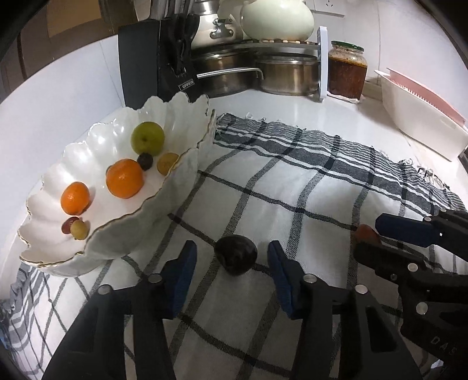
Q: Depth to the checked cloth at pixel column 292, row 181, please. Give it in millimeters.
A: about 171 mm
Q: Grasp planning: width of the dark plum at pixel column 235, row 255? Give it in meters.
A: about 0.026 m
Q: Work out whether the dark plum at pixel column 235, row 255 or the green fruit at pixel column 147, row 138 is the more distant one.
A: the green fruit
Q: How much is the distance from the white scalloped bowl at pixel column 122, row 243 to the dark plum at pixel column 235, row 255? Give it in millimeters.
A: about 75 mm
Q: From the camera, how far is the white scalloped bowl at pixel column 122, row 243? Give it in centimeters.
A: about 10.1 cm
